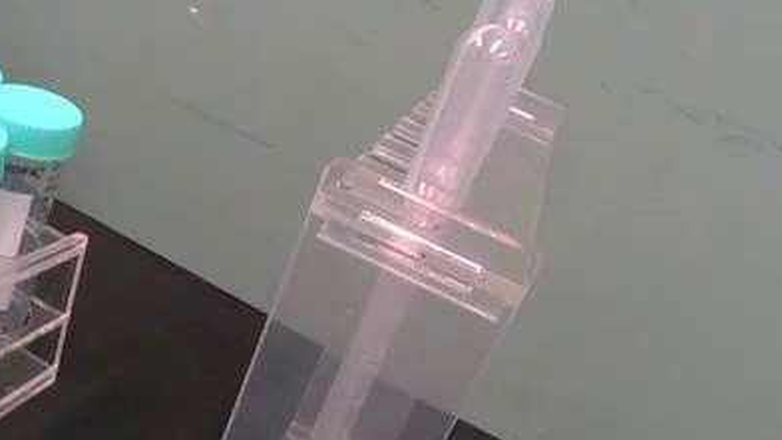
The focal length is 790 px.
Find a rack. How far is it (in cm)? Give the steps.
Pixel: (383, 401)
Edges: (259, 346), (455, 419)
Span in the image = √((455 − 259)² + (419 − 346)²) = 209 px
Physical span ≈ 4.4 cm
Distance = focal length × physical span ÷ span in the image = 790 × 4.4 ÷ 209 = 16.6 cm
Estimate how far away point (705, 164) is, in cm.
58.3
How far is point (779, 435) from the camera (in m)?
0.636
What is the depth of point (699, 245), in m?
0.605
